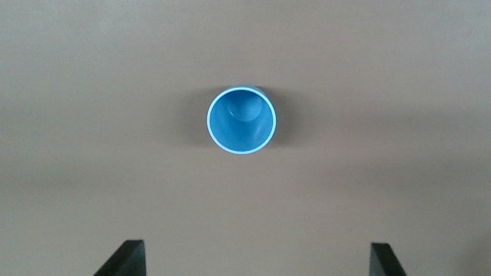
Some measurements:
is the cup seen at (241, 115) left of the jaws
yep
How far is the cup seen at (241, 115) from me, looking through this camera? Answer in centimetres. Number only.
53.8
